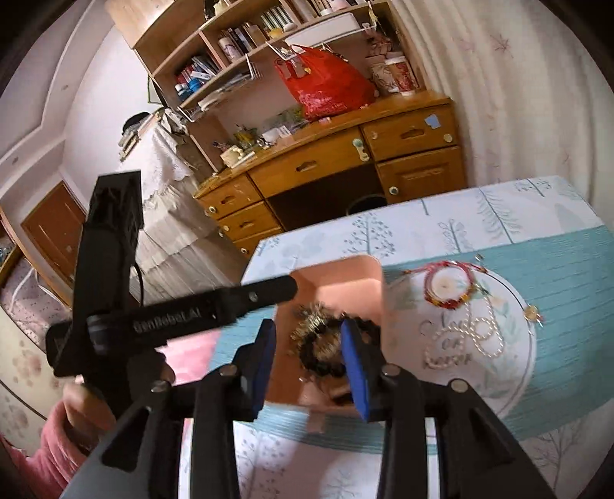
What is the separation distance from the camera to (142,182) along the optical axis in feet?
3.582

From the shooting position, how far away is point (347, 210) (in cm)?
124.3

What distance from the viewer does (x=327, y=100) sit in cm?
76.5

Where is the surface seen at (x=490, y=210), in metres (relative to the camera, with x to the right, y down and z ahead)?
(0.276, -0.082, 0.272)

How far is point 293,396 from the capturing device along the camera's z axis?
0.765 ft

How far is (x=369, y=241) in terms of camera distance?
35.4 cm

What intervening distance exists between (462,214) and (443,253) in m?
0.086

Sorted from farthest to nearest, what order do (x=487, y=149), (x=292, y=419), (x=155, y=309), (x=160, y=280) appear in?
(x=160, y=280)
(x=487, y=149)
(x=292, y=419)
(x=155, y=309)

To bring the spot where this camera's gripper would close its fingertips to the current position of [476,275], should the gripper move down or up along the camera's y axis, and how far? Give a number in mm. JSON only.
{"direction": "up", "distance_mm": 23}

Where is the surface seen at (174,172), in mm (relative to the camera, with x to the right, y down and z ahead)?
(-742, -506, 1077)

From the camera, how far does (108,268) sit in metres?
0.094

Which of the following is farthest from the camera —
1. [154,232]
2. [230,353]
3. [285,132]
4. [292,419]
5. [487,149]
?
[154,232]

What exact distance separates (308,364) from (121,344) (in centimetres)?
18.8

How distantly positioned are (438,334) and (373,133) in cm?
72.3

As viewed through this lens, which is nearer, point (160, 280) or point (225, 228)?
point (225, 228)

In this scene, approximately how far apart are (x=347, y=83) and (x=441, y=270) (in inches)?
33.15

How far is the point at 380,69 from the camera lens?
778mm

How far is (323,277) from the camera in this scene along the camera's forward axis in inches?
12.53

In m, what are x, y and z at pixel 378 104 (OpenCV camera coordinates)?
(0.279, -0.639, 0.753)

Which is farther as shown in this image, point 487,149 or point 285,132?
point 285,132

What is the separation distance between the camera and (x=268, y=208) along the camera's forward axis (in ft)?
3.409

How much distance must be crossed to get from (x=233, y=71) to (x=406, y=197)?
98.5 centimetres

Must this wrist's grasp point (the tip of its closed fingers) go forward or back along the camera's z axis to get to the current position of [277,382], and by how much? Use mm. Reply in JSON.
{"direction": "forward", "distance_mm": 109}

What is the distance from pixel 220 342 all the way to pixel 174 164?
114.6 centimetres

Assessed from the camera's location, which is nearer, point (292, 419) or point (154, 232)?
point (292, 419)

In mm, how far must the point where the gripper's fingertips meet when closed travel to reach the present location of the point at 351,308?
165

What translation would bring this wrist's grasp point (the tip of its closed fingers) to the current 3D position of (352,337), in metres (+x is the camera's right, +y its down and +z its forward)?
(0.019, -0.002, -0.025)
